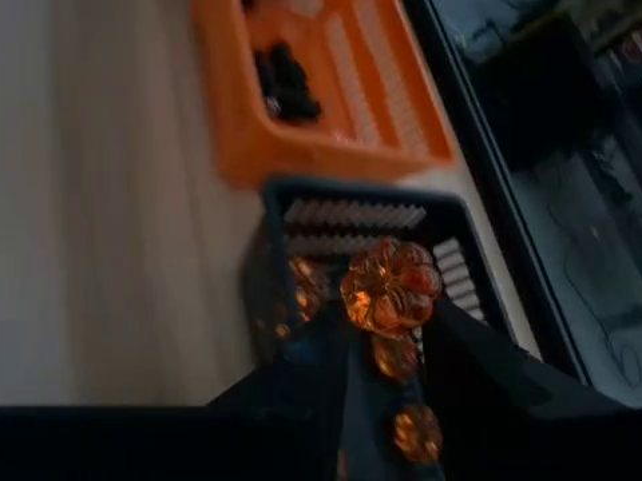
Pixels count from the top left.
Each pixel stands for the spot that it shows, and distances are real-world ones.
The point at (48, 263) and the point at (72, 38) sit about 104 millimetres from each other.
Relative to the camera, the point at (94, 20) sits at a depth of 199 millimetres.
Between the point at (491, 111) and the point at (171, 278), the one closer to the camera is the point at (171, 278).
